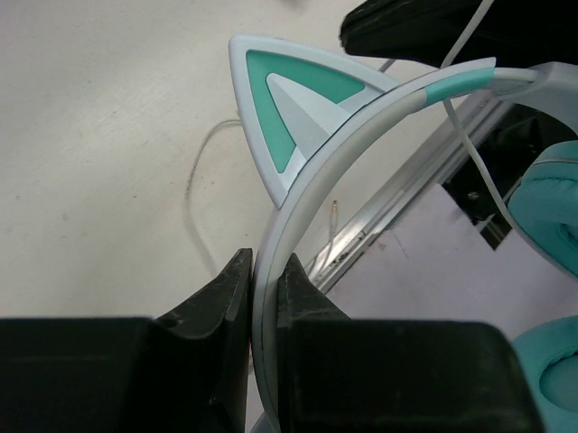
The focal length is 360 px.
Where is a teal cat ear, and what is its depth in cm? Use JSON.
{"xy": [298, 90], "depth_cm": 10.7}
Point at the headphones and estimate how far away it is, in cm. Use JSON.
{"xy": [313, 105], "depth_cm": 10.8}
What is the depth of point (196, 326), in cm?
7.4
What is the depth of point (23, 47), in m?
0.34
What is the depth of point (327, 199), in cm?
40.2
